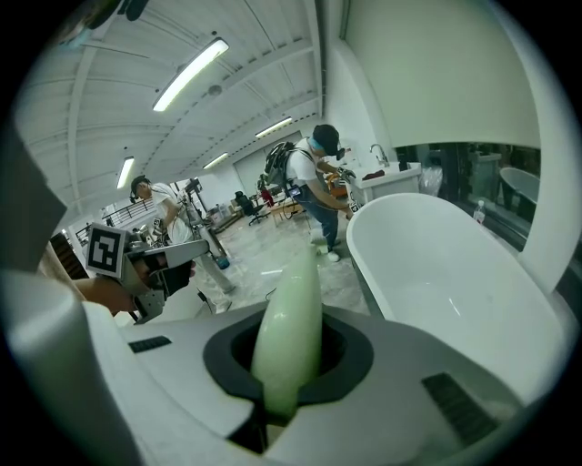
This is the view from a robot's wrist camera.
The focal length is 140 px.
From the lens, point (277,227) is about 327 centimeters away.
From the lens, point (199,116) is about 197 centimeters away.
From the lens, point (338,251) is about 160 centimeters away.
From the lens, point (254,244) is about 283 centimeters away.
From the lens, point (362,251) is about 65 centimeters away.
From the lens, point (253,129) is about 360 centimeters away.
